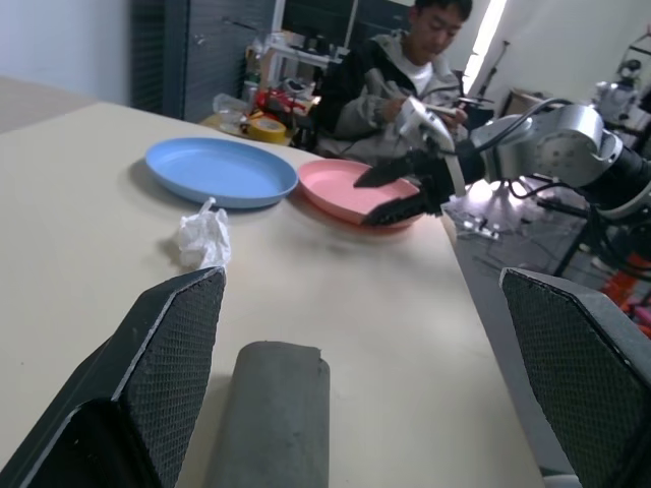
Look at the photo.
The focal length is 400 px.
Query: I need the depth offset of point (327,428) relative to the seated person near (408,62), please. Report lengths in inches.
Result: approx. -43.9 in
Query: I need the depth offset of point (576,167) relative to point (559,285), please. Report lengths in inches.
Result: approx. 12.5 in
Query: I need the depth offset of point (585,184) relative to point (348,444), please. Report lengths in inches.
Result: approx. 6.7 in
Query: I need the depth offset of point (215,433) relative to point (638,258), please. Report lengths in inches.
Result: approx. -8.2 in
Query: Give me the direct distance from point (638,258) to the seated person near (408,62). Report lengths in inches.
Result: approx. 43.1 in
